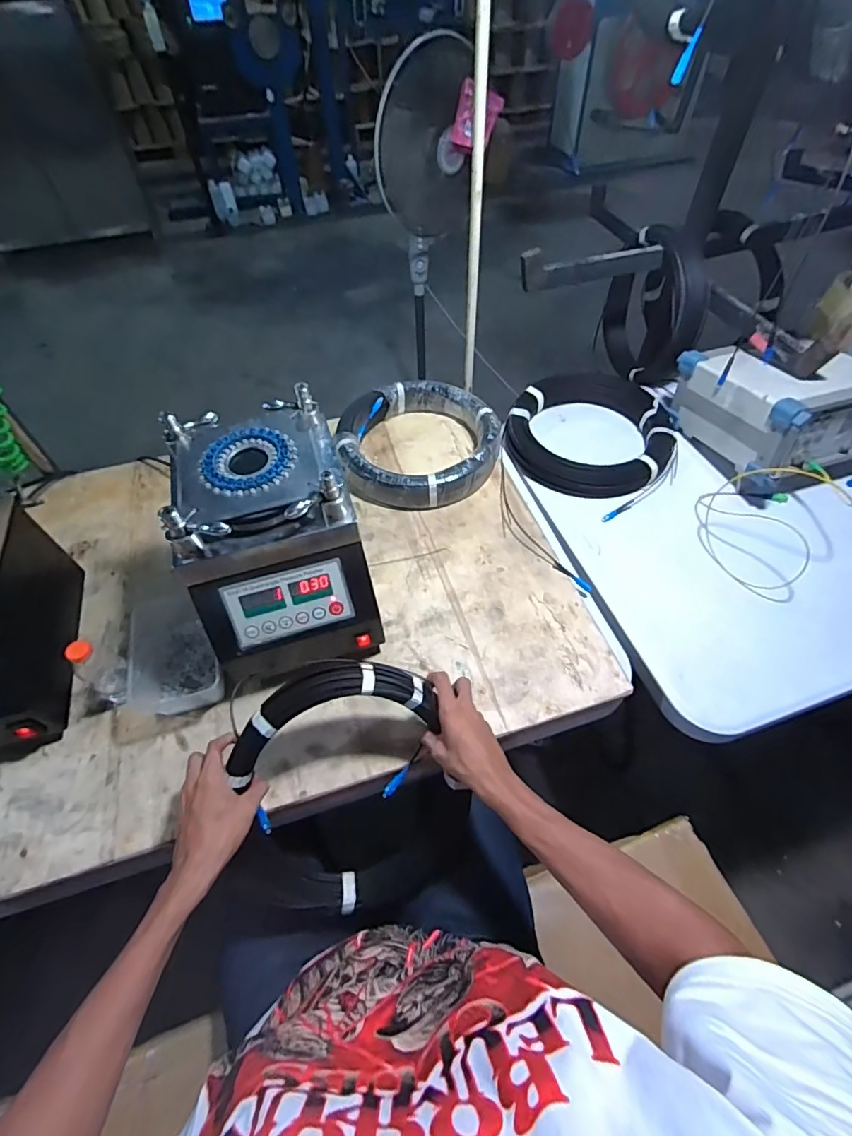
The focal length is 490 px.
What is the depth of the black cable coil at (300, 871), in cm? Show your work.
Opposite edges: (347, 660), (347, 917)
Real size ≈ 31.5 cm
Size in pixels = 917 - 660 = 257 px
Distance = focal length · real size / size in pixels = 490 · 31.5 / 257 = 60.1 cm
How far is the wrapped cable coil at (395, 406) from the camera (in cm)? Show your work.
Opposite edges: (336, 445), (501, 445)
Real size ≈ 32.7 cm
Size in pixels = 501 - 336 = 165 px
Distance = focal length · real size / size in pixels = 490 · 32.7 / 165 = 97.1 cm
